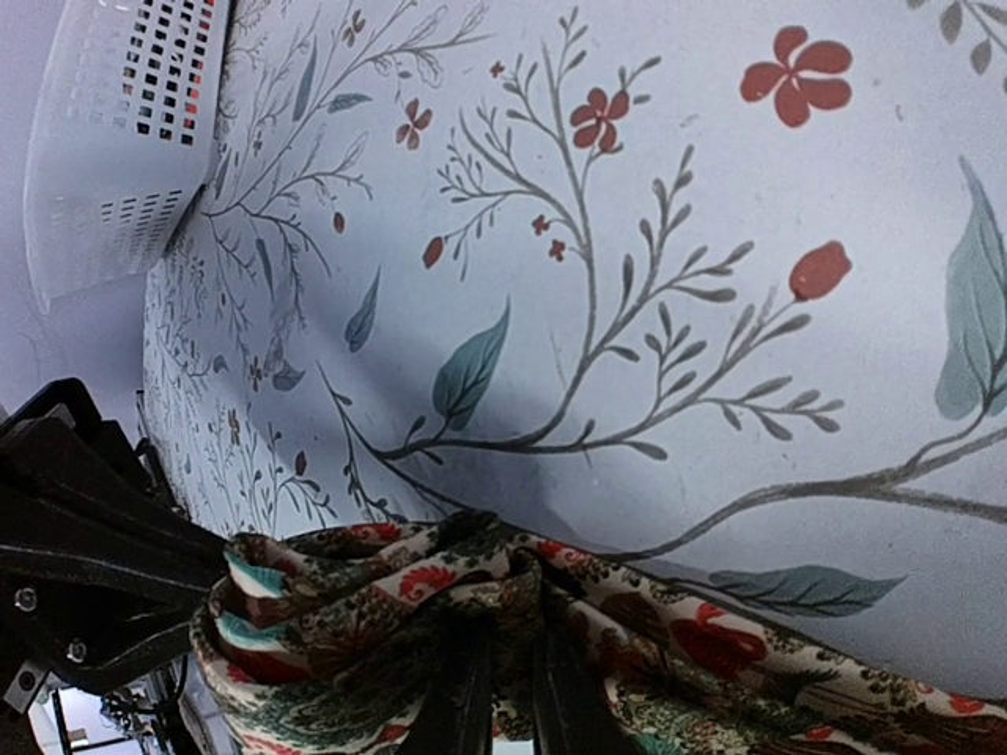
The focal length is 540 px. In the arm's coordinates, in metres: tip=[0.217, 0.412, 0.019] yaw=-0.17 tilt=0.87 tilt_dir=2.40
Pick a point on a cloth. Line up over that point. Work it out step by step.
Cloth: pixel (317, 644)
Spot straight below the gripper: (513, 648)
Offset right in the image ≈ -0.007 m
Offset up in the image ≈ 0.011 m
Image right, in the arm's axes = (cos(yaw), sin(yaw)) = (cos(-0.17), sin(-0.17)) = (0.986, -0.169)
Image up, in the arm's axes = (-sin(yaw), cos(yaw)) = (0.169, 0.986)
Move = offset right × image right + offset up × image up = -0.007 × (0.986, -0.169) + 0.011 × (0.169, 0.986) = (-0.005, 0.012) m
Target = tip + move = (0.217, 0.412) + (-0.005, 0.012) = (0.212, 0.424) m
Distance to move = √((-0.005)² + 0.012²) = 0.013 m
Lined up to begin with (within 0.02 m)? 0.013 < 0.02, so yes
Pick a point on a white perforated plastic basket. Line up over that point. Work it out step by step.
White perforated plastic basket: pixel (120, 150)
Spot straight below the gripper: (513, 648)
Offset right in the image ≈ -0.217 m
Offset up in the image ≈ 0.169 m
Image right, in the arm's axes = (cos(yaw), sin(yaw)) = (cos(-0.17), sin(-0.17)) = (0.986, -0.169)
Image up, in the arm's axes = (-sin(yaw), cos(yaw)) = (0.169, 0.986)
Move = offset right × image right + offset up × image up = -0.217 × (0.986, -0.169) + 0.169 × (0.169, 0.986) = (-0.185, 0.203) m
Target = tip + move = (0.217, 0.412) + (-0.185, 0.203) = (0.032, 0.615) m
Distance to move = √((-0.185)² + 0.203²) = 0.275 m
Lined up to begin with (within 0.02 m)? 0.275 ≥ 0.02, so no
